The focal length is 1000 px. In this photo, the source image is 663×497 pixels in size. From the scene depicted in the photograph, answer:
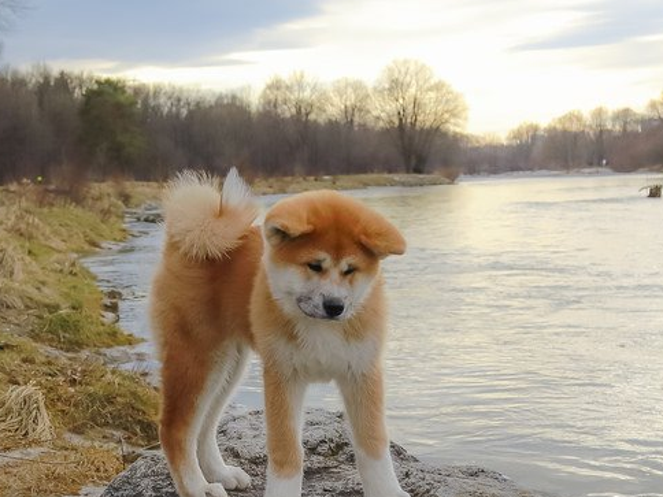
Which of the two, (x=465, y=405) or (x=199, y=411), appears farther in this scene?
(x=465, y=405)

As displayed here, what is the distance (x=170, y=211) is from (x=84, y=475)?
145 inches

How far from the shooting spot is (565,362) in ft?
42.6

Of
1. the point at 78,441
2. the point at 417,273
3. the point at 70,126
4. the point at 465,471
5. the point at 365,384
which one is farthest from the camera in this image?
the point at 70,126

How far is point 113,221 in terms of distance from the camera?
40190 mm

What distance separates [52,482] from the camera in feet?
23.0

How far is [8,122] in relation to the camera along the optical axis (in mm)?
64633

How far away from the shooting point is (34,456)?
757 centimetres

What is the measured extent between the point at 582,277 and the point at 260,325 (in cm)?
1823

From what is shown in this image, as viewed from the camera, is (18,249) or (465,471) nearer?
(465,471)

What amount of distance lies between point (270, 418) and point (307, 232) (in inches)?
27.7

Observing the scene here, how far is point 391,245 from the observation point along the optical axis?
3.70 meters

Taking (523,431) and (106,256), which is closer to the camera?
(523,431)

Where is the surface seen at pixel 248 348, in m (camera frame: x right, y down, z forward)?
(-0.35, 0.42, 4.23)

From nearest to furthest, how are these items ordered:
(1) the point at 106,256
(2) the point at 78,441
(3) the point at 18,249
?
(2) the point at 78,441, (3) the point at 18,249, (1) the point at 106,256

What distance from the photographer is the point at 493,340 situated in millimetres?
14552

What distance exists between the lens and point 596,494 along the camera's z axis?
7.88 metres

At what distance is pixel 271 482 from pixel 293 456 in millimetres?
129

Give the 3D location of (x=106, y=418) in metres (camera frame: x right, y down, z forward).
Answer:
(-2.08, 1.57, 9.19)

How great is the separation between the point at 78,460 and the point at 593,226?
96.1 ft

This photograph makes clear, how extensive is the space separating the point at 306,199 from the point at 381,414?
86cm

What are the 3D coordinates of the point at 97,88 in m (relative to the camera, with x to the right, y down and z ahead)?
(-16.29, -11.16, 70.02)

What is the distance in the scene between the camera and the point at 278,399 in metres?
3.70
